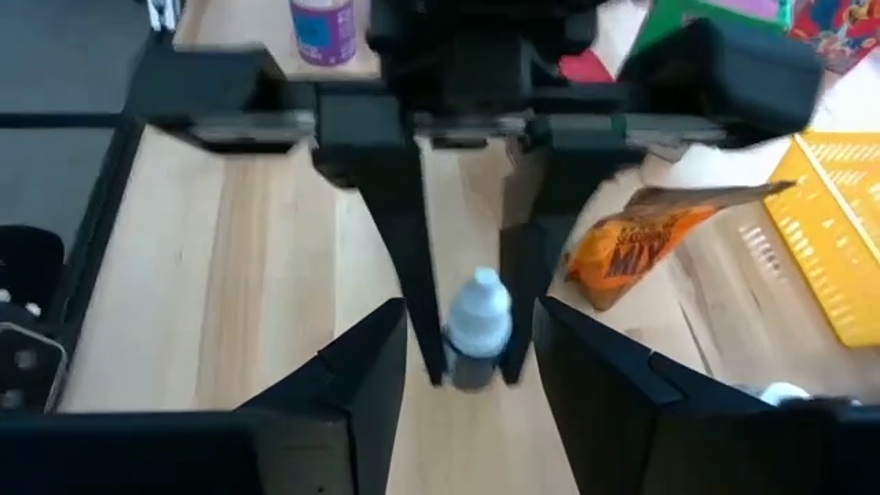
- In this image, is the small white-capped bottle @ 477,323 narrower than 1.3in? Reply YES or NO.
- YES
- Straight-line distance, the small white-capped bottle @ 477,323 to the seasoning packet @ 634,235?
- Just about 6.0in.
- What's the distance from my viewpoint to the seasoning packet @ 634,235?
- That's 9.3in.
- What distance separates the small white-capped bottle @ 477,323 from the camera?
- Somewhere near 4.6in.
